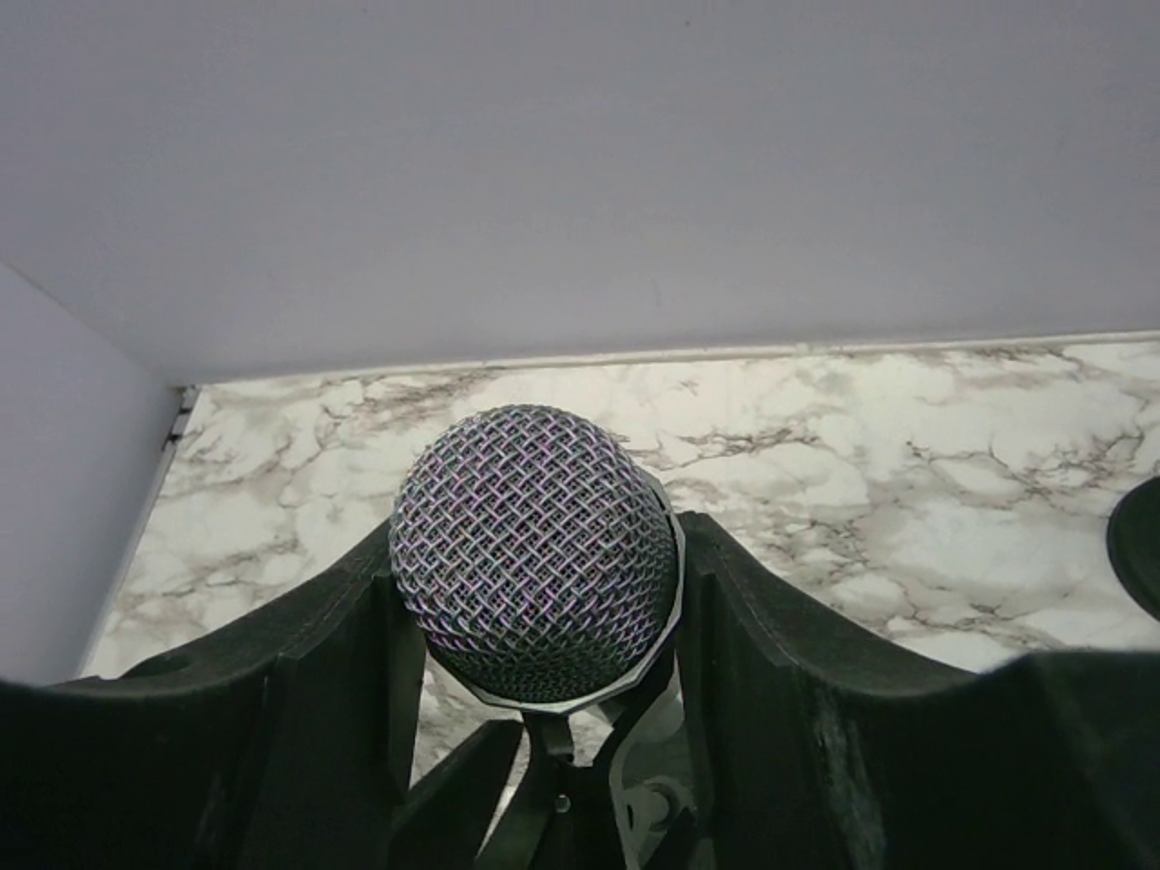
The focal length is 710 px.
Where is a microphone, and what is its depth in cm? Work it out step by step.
Position in the image: (537, 548)
Edges: (466, 419), (612, 695)
Span in pixels = sqrt((612 - 466)**2 + (695 - 419)**2) = 312 px
Actual span ~ 5.3 cm
Depth = focal length * actual span / span in pixels = 710 * 5.3 / 312 = 12.1 cm
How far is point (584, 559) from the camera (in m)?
0.113
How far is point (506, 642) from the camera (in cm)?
11.1
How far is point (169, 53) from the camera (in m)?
0.398
